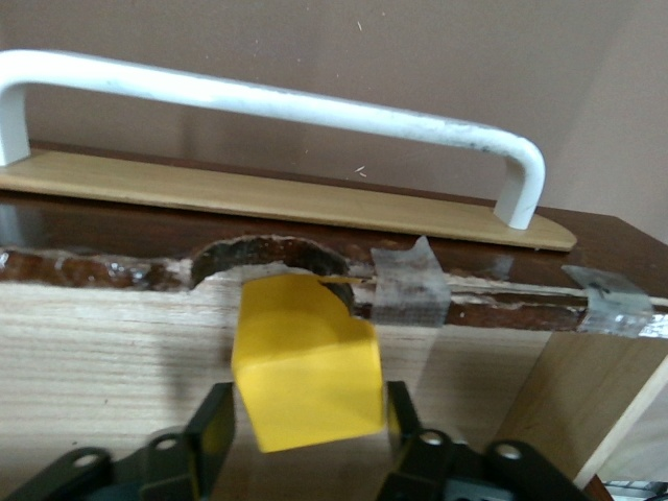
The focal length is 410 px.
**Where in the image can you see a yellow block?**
(308,365)

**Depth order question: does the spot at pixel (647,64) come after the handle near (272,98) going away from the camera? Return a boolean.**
true

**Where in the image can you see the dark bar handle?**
not in view

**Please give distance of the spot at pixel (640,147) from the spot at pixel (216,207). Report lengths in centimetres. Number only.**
32.5

